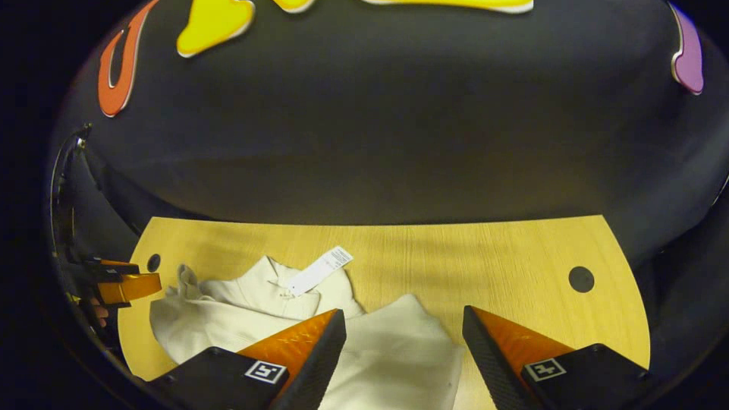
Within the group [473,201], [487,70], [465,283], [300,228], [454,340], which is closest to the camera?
[487,70]

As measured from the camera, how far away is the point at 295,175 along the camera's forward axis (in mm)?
338

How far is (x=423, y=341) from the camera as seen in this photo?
9.56 inches

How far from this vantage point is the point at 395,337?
25.3 centimetres

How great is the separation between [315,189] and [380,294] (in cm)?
19.3

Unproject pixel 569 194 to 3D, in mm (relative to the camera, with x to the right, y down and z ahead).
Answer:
(349, -20, 309)

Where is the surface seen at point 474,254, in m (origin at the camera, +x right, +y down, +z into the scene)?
(0.166, 0.088, 0.338)

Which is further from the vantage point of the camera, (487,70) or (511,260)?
(511,260)

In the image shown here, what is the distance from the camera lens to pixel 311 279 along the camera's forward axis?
331mm

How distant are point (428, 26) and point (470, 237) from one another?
0.340 m

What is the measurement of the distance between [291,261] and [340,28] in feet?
1.193

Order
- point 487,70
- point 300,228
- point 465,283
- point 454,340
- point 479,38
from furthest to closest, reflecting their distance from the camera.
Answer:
point 300,228, point 465,283, point 454,340, point 487,70, point 479,38

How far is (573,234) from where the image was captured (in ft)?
1.061

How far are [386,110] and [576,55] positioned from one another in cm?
23.3

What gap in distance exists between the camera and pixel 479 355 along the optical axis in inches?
3.79

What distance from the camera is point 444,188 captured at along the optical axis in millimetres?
332

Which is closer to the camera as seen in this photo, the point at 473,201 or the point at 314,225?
the point at 473,201

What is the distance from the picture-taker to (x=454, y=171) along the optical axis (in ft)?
0.989

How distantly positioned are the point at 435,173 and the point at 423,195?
52 mm

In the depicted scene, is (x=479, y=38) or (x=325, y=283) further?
(x=325, y=283)

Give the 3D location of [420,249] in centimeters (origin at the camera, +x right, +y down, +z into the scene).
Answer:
(8.5, 7.8, 36.0)

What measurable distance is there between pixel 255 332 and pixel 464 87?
0.430m

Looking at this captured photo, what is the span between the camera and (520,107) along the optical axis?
207 millimetres
